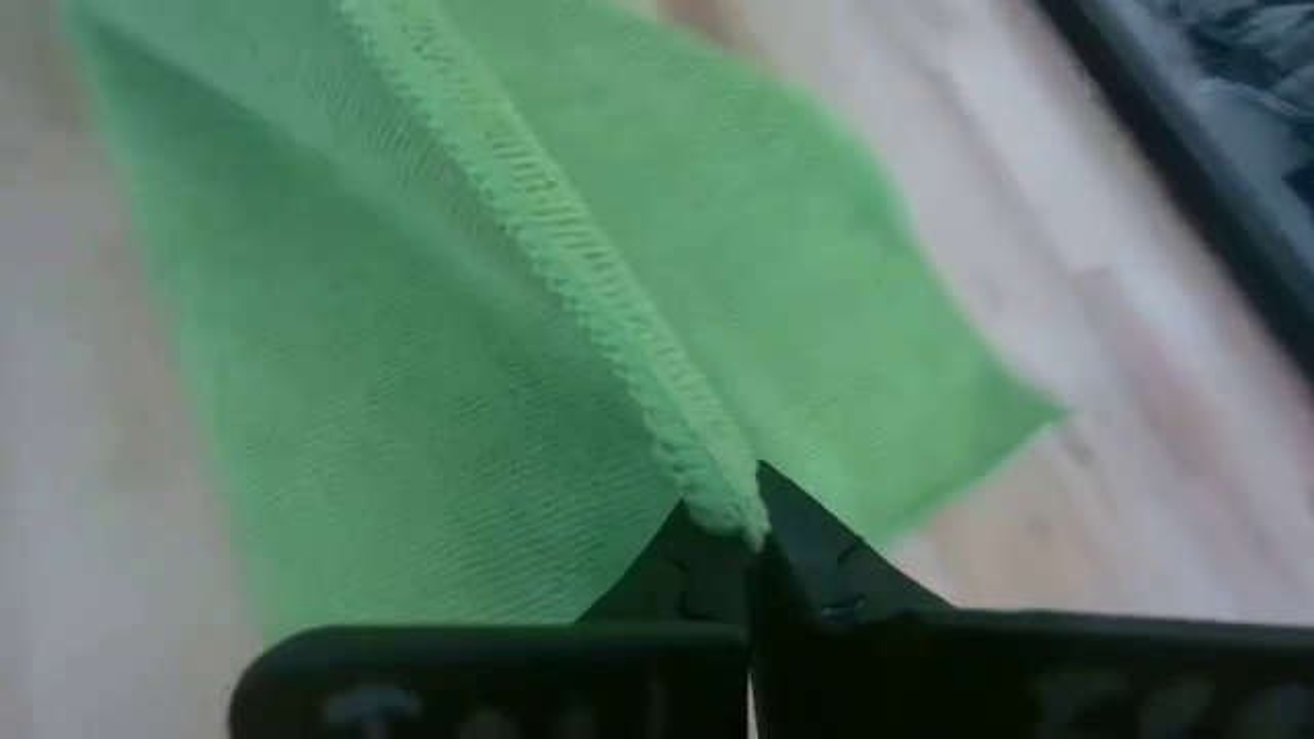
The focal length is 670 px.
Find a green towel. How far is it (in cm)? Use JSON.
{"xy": [380, 222], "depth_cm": 18.1}
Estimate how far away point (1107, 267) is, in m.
0.286
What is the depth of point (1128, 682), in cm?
3.6
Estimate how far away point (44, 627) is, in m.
0.139
